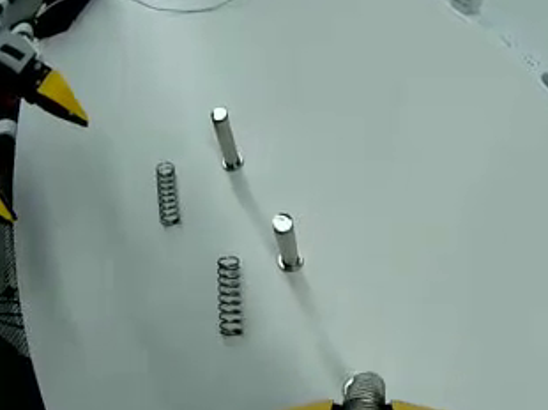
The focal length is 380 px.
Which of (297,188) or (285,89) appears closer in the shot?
(297,188)

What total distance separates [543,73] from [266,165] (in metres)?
0.344

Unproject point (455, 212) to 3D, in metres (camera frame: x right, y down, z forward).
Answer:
(0.135, 0.005, 0.258)

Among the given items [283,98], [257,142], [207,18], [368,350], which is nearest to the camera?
[368,350]

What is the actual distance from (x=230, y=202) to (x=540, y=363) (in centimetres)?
25.5

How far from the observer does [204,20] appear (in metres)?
0.424

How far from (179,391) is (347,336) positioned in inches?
4.58

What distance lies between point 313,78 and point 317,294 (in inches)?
8.24

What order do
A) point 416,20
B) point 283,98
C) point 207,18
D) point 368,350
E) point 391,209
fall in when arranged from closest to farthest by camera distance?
1. point 368,350
2. point 391,209
3. point 283,98
4. point 416,20
5. point 207,18

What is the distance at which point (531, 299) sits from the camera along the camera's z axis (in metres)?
0.216

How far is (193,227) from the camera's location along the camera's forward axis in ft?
0.903

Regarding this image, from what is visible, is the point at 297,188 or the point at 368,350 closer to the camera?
the point at 368,350

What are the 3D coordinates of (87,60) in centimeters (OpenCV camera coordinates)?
(-25.1, -18.4, 41.9)

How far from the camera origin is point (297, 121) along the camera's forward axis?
0.317 metres

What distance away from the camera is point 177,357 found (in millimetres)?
228

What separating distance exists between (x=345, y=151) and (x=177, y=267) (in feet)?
0.519

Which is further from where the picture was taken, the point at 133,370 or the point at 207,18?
the point at 207,18

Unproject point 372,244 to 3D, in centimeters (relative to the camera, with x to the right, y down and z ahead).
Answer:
(6.8, 2.8, 25.3)

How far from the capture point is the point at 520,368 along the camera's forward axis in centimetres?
19.3

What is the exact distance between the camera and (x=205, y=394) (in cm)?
21.4

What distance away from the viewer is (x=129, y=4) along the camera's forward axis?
0.487m

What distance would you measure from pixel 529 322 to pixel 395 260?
110 mm

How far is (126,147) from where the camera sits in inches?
12.83
